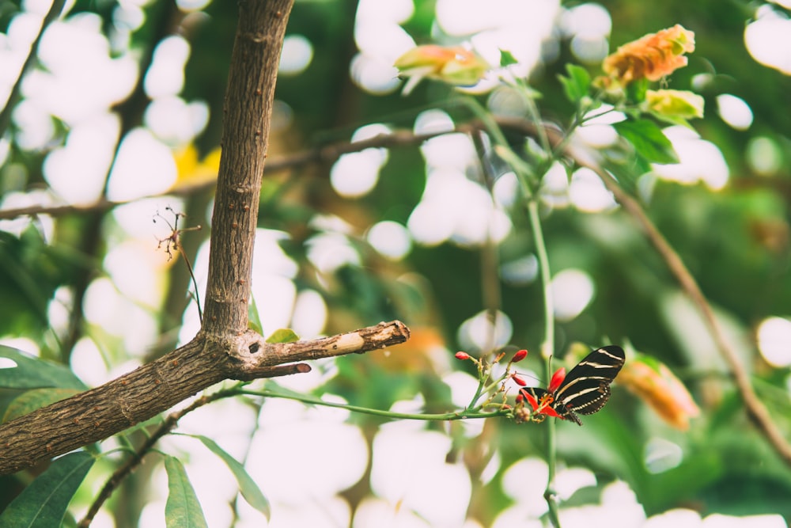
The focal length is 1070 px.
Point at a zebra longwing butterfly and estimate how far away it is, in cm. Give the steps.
Pixel: (580, 386)
Edge pixels: (533, 415), (625, 356)
Size in pixels = sqrt((625 - 533)**2 + (415 - 356)**2) = 109 px
Physical size ~ 5.3 cm
Depth = focal length * physical size / size in pixels = 1070 * 5.3 / 109 = 52.0 cm
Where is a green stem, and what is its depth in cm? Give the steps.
Pixel: (377, 412)
Edge pixels: (235, 391), (505, 415)
Size in pixels = sqrt((505 - 235)**2 + (415 - 391)**2) = 271 px
Physical size ~ 12.4 cm
Depth = focal length * physical size / size in pixels = 1070 * 12.4 / 271 = 49.0 cm
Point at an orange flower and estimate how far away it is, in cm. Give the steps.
Pixel: (650, 55)
Edge pixels: (606, 73), (694, 39)
Size in pixels = sqrt((694 - 606)**2 + (73 - 39)**2) = 94 px
Physical size ~ 5.3 cm
Depth = focal length * physical size / size in pixels = 1070 * 5.3 / 94 = 60.3 cm
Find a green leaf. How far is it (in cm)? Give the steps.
Pixel: (240, 476)
Edge pixels: (198, 434), (269, 515)
Size in pixels = sqrt((269 - 198)**2 + (515 - 434)**2) = 108 px
Physical size ~ 5.7 cm
Depth = focal length * physical size / size in pixels = 1070 * 5.7 / 108 = 56.5 cm
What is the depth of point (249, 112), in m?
0.47
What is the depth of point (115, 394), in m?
0.48
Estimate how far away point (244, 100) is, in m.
0.47
